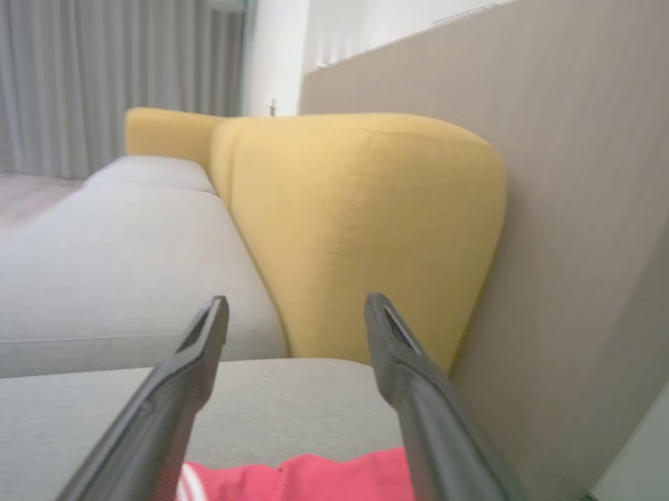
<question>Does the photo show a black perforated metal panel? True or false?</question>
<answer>False.</answer>
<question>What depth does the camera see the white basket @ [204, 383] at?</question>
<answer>White basket not found.</answer>
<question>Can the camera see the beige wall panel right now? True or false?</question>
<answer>True.</answer>
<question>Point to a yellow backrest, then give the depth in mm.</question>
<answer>[362, 229], 497 mm</answer>
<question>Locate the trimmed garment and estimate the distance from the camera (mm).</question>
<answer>[299, 480], 222 mm</answer>
